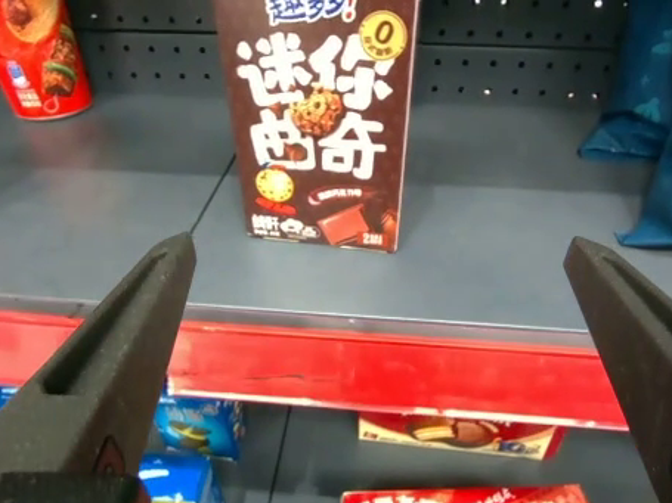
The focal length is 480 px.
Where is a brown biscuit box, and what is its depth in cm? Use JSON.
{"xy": [316, 53], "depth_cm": 23.4}
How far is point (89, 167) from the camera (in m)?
0.37
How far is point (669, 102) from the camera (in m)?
0.34
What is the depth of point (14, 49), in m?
0.40
